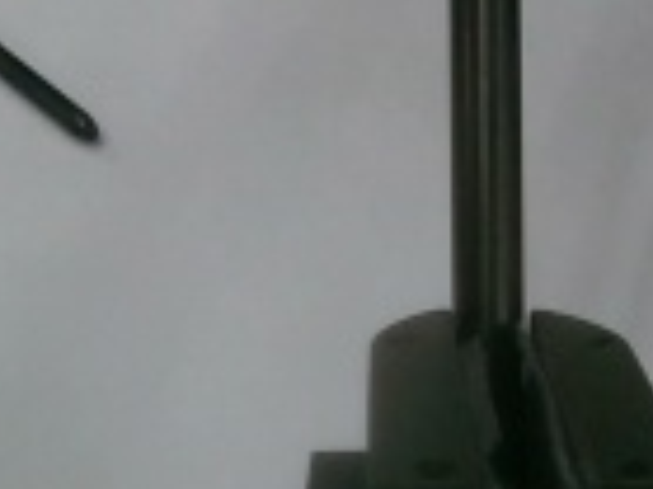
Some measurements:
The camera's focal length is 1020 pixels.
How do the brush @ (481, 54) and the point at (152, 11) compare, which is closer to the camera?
the brush @ (481, 54)
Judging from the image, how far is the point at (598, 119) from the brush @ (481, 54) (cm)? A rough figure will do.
23 cm
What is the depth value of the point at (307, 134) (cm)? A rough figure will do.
30 cm
